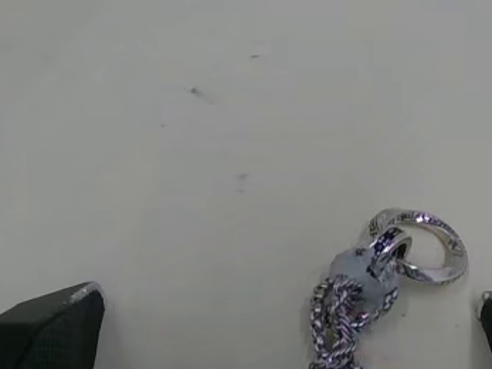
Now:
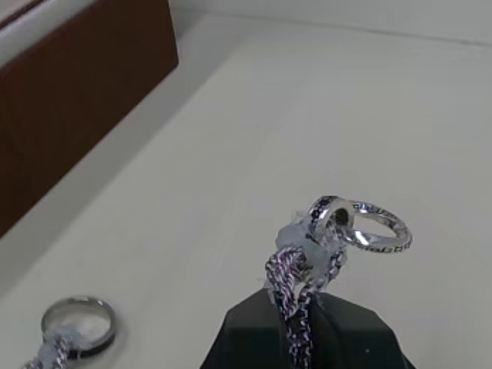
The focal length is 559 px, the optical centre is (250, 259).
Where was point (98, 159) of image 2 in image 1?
out of view
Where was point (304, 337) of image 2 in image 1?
on the gripper
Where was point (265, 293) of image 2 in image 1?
on the gripper
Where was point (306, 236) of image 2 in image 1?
moved
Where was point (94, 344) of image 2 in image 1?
out of view
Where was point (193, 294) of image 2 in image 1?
[70, 87]
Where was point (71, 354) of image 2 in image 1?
out of view
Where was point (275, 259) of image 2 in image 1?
moved
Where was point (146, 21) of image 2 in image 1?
out of view
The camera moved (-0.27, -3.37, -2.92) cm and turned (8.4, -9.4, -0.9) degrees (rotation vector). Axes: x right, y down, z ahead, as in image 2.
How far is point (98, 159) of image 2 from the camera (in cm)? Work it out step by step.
Match in image 1: out of view, so can't triangulate
Depth by eye ≈ 23.9 cm
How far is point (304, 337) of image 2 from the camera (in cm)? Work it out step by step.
Match in image 1: it moves with the camera, so can't triangulate
Depth by eye ≈ 8.7 cm
